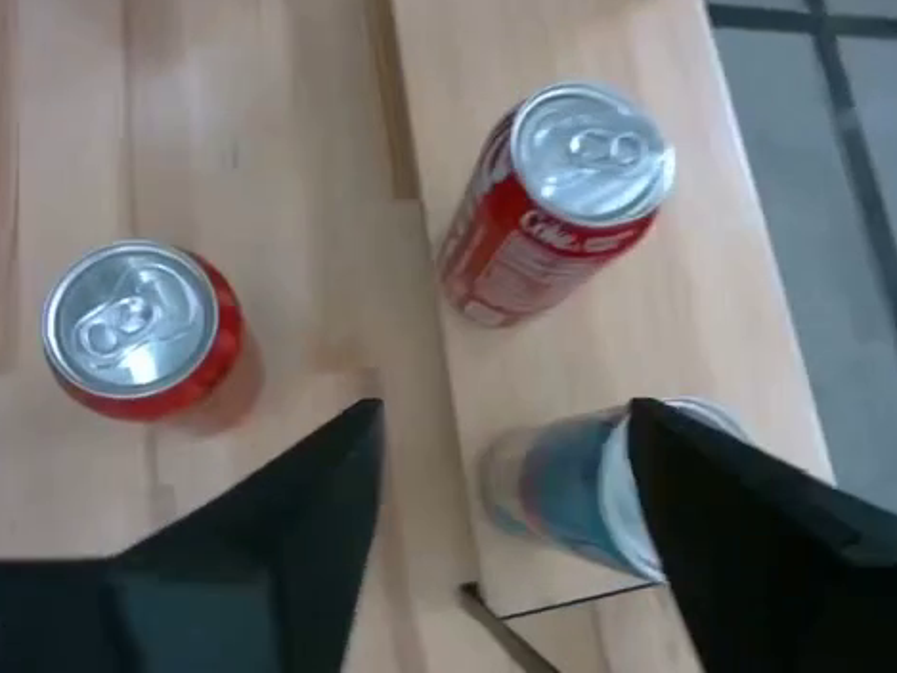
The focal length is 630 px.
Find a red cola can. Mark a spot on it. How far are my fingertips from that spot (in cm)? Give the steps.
Where the fingertips would meet: pixel (522, 431), depth ≈ 10.9 cm
Red cola can: pixel (572, 173), depth ≈ 20.1 cm
Ahead = object depth − fingertip depth = 20.1 − 10.9 = 9.2 cm
Right of the fingertips ≈ 2.5 cm
Down from the fingertips ≈ -6.8 cm
Total distance = √(ahead² + right² + down²) = √(9.2² + 2.5² + (-6.8)²) = 11.7 cm
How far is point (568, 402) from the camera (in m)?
0.314
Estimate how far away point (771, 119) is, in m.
1.520
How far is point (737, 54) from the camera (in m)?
1.547
